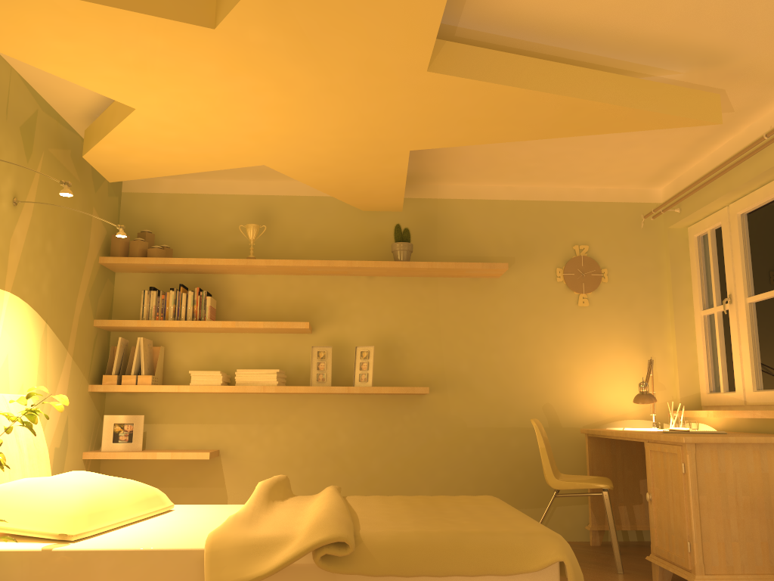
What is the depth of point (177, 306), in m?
4.333
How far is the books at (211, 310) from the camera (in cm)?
433.6
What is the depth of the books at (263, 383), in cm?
428.1
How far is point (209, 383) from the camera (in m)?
4.264
